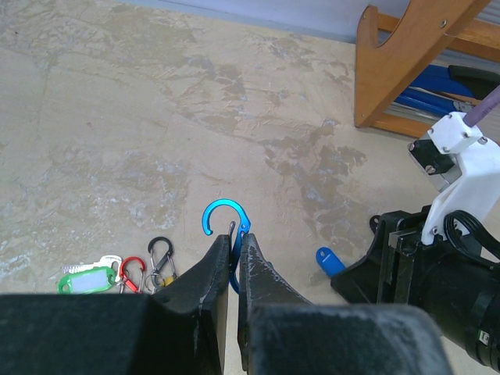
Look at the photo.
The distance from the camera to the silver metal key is 0.28 m.
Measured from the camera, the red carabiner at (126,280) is 0.28 m away.
